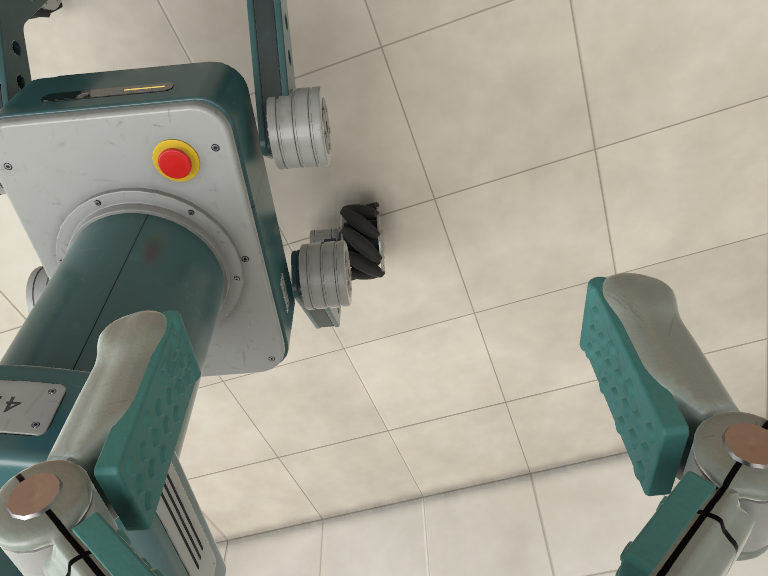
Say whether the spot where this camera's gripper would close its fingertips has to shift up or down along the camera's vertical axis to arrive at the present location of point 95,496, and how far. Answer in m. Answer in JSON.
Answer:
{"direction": "down", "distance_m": 0.022}

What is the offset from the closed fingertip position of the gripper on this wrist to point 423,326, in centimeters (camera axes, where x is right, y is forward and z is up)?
(8.6, 132.5, -7.7)

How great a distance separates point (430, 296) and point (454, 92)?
1.451 feet

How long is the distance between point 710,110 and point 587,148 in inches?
8.35

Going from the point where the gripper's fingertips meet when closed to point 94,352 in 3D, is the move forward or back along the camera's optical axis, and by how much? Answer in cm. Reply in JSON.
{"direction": "forward", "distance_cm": 41.9}

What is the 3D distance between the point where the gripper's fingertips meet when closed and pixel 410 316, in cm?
130.9

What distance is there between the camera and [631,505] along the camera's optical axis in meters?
1.619

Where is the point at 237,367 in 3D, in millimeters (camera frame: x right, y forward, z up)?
(-191, 869, -104)

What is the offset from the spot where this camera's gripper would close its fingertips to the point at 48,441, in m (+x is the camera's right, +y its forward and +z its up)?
(-0.201, 0.279, -0.086)

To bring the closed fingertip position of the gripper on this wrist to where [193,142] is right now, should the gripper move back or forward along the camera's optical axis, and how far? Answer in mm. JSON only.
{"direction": "forward", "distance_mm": 551}

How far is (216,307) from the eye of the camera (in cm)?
71.6

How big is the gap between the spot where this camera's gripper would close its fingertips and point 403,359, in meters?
1.395

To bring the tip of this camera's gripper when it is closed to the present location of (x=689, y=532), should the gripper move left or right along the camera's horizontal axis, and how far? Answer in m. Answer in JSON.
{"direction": "right", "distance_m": 0.035}

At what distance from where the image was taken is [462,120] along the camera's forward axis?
1.151 meters

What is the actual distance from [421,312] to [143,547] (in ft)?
3.322

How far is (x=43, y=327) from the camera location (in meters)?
0.562

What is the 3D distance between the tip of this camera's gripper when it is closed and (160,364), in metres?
0.039

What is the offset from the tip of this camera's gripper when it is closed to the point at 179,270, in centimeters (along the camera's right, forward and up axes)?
(-20.4, 54.2, 2.4)

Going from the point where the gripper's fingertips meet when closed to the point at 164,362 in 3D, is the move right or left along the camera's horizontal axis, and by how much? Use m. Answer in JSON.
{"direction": "left", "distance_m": 0.036}

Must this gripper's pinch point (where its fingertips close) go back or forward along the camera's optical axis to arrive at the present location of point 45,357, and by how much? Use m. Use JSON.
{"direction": "forward", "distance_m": 0.408}
